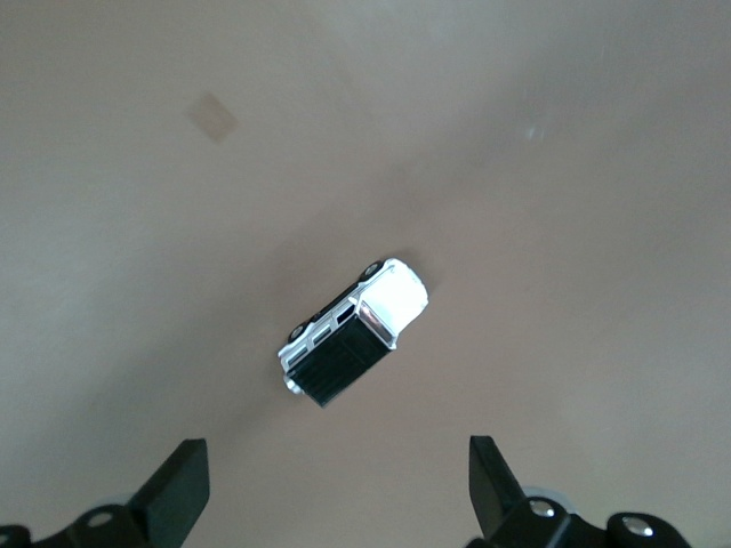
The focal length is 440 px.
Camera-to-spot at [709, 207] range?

about 40.2 centimetres

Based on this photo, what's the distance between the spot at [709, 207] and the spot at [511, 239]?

about 19.4 centimetres

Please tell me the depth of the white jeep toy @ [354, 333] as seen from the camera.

about 33.4 centimetres

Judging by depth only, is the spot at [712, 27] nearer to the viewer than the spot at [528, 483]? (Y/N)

Y

